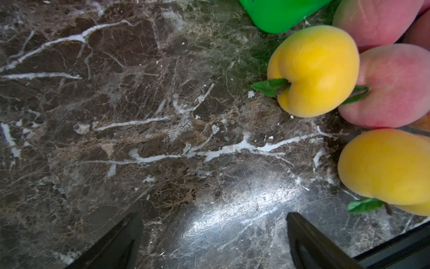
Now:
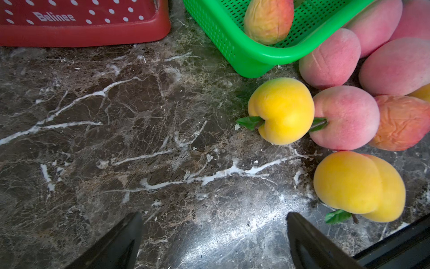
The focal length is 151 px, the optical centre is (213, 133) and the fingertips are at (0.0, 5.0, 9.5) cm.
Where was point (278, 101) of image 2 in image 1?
[316, 53]
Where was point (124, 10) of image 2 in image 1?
out of view
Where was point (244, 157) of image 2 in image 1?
[257, 131]
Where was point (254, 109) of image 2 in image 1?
[279, 68]
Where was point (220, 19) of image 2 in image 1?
out of view
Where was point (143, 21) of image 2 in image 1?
out of view
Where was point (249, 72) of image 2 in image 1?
[271, 24]
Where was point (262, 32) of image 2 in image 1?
out of view
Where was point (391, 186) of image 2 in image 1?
out of view
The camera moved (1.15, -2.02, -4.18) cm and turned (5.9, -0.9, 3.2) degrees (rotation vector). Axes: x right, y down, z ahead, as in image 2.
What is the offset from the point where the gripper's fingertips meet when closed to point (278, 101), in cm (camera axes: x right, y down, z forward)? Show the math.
Same point in image 1: (316, 53)
Lens distortion: small
With the camera's turn undone = (316, 53) rotated by (-5.9, 0.9, -3.2) degrees = (310, 66)
Disparity in y = 66 − 101 = -35 px
Pixels from centre = 66 − 133 = -67 px
Depth = (focal length × move down − pixels from centre × move ahead) / disparity = (151 × (-2.02) − (-67) × (-4.18)) / (-35) = (-305.02 − 280.06) / (-35) = -585.08 / (-35) = 16.7 cm
Right of the camera ≈ 7.2 cm
Down from the camera ≈ -3.3 cm
From the fingertips = (right, down, depth) − fingertips = (7.2, -3.3, 16.7) − (0.0, 5.0, 9.5) = (7.2, -8.3, 7.2) cm
Between the fingers? no
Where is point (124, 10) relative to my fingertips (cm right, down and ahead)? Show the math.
Same point in image 1: out of view, so can't triangulate
Depth by eye ≈ 19.8 cm
Right of the camera ≈ -11.7 cm
Down from the camera ≈ -15.2 cm
From the fingertips = (right, down, depth) − fingertips = (-11.7, -15.2, 19.8) − (0.0, 5.0, 9.5) = (-11.7, -20.2, 10.3) cm
Between the fingers? no
